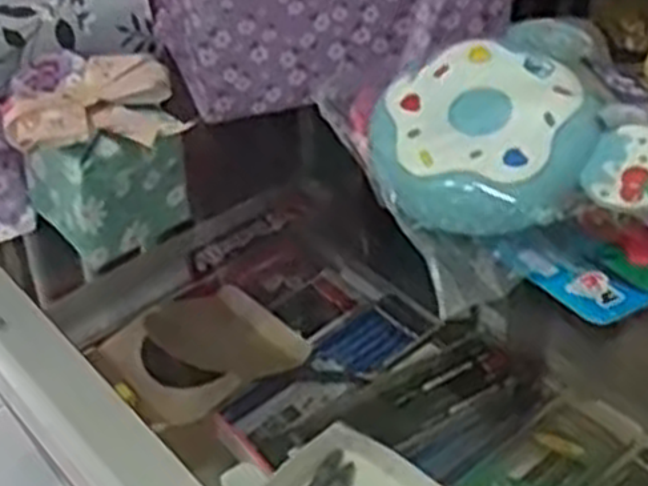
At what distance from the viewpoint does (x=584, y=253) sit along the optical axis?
0.483m

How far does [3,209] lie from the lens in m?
0.499

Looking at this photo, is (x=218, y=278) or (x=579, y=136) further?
(x=218, y=278)

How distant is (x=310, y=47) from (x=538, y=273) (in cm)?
18.3

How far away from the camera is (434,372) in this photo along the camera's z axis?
2.287ft

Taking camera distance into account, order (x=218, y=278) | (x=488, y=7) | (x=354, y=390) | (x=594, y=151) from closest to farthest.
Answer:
(x=594, y=151) < (x=488, y=7) < (x=354, y=390) < (x=218, y=278)

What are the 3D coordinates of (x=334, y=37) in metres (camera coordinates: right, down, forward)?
(0.006, -0.110, 0.567)

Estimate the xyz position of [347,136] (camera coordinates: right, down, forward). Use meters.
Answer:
(0.012, -0.053, 0.530)

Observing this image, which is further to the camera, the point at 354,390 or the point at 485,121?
the point at 354,390

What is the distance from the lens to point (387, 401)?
2.234ft

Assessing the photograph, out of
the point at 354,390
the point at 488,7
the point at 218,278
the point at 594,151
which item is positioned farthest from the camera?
the point at 218,278

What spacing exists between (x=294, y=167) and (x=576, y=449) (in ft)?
1.089

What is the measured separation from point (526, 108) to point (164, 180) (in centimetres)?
17.0

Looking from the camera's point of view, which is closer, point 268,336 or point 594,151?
point 594,151

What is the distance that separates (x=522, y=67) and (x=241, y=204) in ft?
1.257

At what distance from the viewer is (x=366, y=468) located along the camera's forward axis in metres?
0.598

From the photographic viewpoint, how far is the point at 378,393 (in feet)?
2.247

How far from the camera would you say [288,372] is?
0.703m

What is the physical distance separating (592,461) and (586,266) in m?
0.211

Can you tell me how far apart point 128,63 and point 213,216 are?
1.205 feet

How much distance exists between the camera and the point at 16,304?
1.479 ft

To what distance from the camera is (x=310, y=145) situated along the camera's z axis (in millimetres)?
858

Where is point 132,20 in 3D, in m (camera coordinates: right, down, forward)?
(-0.099, -0.115, 0.540)
